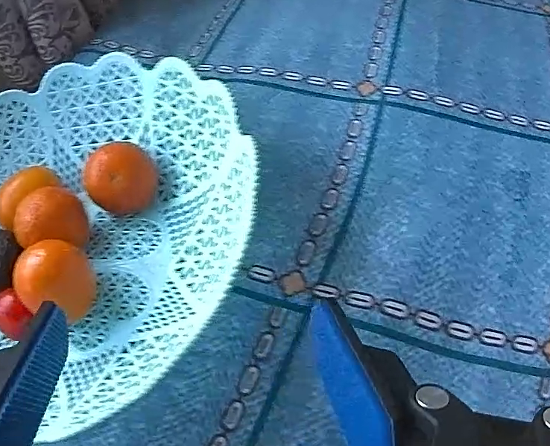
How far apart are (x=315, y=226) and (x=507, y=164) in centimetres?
11.1

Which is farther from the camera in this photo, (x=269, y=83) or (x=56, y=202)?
(x=269, y=83)

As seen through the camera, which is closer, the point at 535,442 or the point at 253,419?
the point at 535,442

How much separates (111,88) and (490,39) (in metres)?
0.252

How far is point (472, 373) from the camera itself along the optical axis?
0.174 meters

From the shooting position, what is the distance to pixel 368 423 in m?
0.082

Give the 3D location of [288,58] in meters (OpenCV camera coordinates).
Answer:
(0.011, -0.108, 0.290)

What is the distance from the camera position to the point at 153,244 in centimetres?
22.8

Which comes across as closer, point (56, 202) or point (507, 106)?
point (56, 202)

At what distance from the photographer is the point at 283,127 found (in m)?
0.260

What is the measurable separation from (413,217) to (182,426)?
14.2 cm

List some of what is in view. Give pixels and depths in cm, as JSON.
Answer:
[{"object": "basket", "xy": [193, 175], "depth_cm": 22.9}, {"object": "blue checked cloth", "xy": [454, 160], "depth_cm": 23.0}]

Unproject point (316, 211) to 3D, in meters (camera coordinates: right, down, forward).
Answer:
(0.021, -0.006, 0.228)

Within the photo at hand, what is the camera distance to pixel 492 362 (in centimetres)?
17.4

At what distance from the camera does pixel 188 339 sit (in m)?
0.139

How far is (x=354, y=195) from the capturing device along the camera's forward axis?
9.03 inches

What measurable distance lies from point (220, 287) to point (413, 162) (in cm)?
13.3

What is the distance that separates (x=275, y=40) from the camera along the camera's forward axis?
302 millimetres
